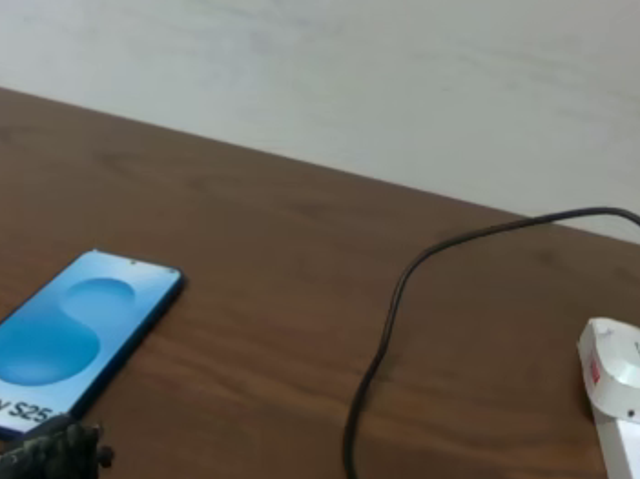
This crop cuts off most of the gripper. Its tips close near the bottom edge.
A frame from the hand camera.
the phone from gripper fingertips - 0.28 m
